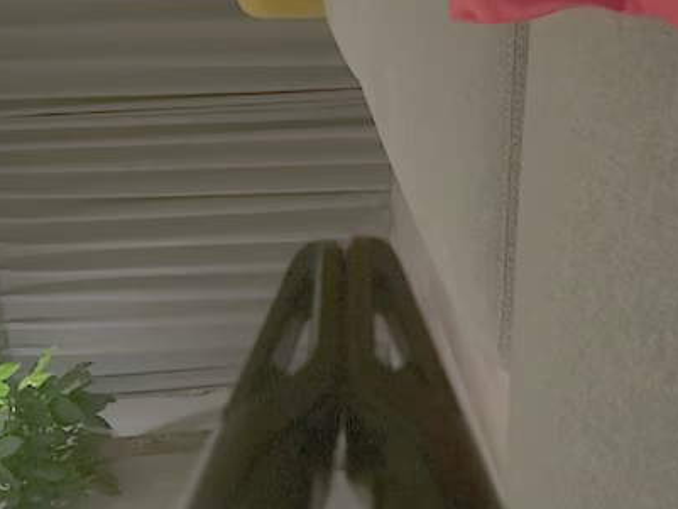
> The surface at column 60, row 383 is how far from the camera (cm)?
357.4 cm
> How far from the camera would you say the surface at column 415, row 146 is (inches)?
31.4 in
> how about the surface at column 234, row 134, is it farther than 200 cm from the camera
yes
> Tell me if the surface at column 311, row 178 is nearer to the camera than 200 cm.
no
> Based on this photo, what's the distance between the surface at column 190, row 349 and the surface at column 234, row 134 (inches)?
46.8 in
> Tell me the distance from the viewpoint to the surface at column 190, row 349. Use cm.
436.5 cm
